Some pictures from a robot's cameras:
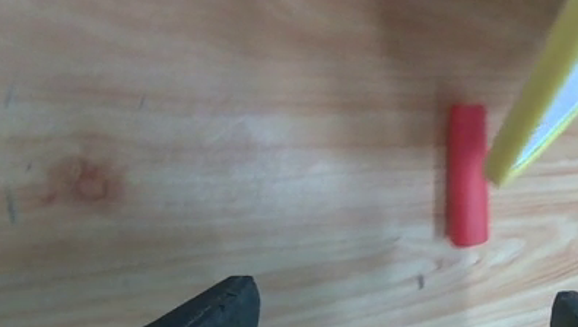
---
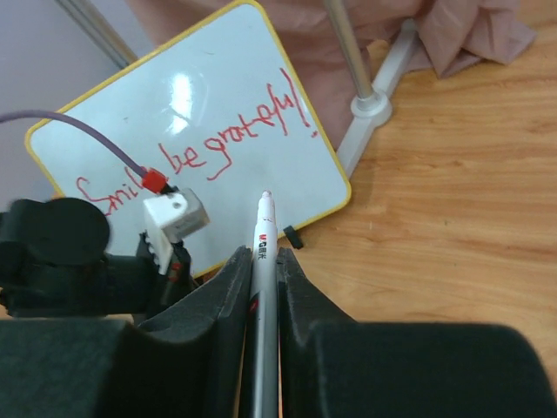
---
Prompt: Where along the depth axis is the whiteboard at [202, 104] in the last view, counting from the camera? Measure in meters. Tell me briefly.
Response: That's 0.457 metres.

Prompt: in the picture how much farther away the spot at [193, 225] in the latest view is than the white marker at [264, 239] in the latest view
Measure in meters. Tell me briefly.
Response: About 0.195 metres further away.

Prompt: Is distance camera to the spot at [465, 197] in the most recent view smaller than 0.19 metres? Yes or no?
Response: No.

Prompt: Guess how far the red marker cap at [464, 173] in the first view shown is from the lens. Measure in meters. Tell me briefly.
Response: Estimated at 0.181 metres.

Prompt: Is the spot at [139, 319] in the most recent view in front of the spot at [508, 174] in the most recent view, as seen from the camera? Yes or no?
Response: Yes.

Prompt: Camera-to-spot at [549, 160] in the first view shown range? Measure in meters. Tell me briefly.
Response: Around 0.203 metres.

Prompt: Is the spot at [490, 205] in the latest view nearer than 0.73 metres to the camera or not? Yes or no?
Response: Yes.

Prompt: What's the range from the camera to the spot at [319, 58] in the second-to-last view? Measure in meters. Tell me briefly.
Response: Roughly 0.171 metres.

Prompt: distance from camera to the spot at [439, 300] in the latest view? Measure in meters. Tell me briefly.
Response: 0.414 metres, roughly.

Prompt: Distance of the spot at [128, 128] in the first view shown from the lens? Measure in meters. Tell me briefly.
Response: Estimated at 0.154 metres.

